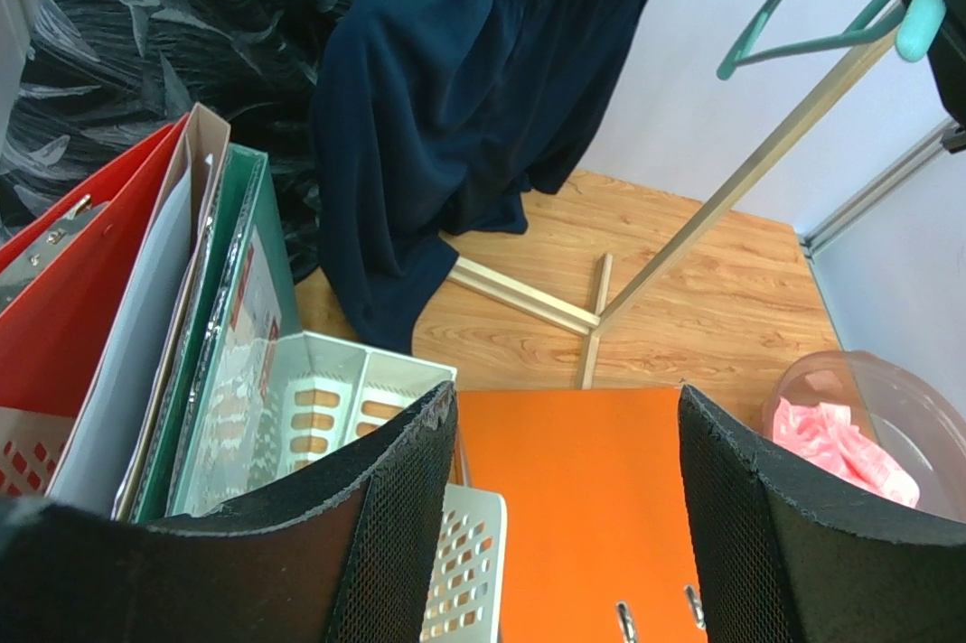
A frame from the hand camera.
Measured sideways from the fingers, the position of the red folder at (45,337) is 25 centimetres left.
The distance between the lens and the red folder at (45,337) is 28 centimetres.
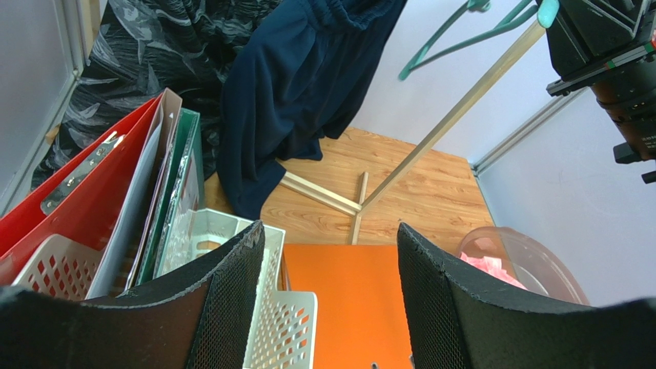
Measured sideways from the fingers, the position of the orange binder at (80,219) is 24 centimetres left.
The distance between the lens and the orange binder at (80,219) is 32 centimetres.
